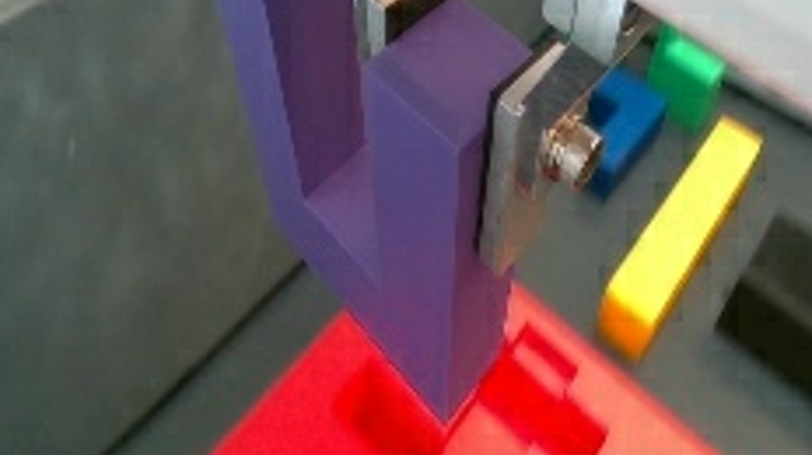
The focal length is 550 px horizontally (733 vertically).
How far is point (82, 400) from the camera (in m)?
0.364
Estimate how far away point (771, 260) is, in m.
0.434
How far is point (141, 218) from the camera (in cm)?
38.3
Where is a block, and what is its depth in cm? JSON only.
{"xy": [649, 281], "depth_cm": 39.8}
